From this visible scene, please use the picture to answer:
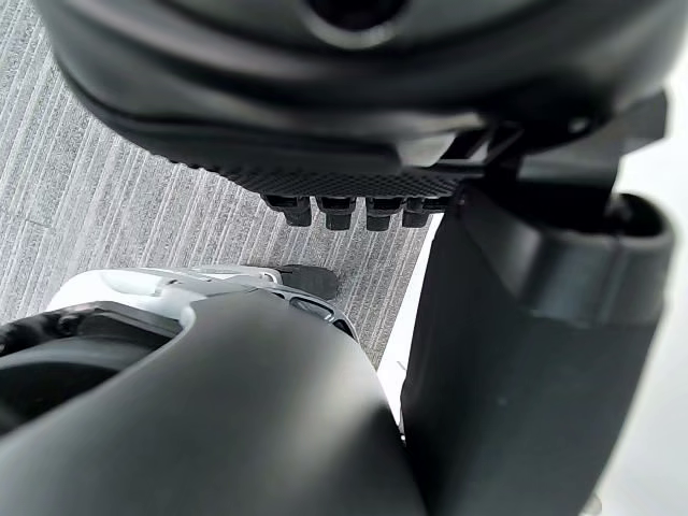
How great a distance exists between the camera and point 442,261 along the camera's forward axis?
6.0cm

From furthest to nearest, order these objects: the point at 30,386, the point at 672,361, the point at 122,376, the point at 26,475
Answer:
the point at 672,361, the point at 30,386, the point at 122,376, the point at 26,475

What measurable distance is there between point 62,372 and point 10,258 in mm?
664

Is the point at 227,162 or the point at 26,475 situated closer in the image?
the point at 26,475

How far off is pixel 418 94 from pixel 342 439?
0.061 m

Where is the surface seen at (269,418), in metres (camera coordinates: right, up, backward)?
(-0.017, -0.027, -0.060)

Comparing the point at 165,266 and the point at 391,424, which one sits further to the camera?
the point at 165,266

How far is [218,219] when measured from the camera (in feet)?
1.828

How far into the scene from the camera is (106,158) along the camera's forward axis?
53.5 centimetres

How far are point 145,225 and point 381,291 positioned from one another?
42.4cm

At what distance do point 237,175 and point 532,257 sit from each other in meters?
0.062

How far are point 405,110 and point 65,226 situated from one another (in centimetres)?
69.6

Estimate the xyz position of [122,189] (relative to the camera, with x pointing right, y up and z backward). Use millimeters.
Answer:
(-401, 144, -538)

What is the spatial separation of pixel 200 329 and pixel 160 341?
4.1 cm

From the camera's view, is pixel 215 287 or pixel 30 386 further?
pixel 215 287

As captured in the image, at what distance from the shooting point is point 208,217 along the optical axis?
555mm

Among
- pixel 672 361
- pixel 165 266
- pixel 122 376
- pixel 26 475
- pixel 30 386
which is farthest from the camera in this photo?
pixel 165 266

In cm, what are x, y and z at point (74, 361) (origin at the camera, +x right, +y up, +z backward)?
(-8.2, -2.5, -9.1)

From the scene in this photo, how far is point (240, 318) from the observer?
87mm

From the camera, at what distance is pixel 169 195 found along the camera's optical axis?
1.793 ft

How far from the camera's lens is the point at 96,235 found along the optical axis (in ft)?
1.756

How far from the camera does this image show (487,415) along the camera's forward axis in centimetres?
5.1

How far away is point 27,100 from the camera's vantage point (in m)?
0.521
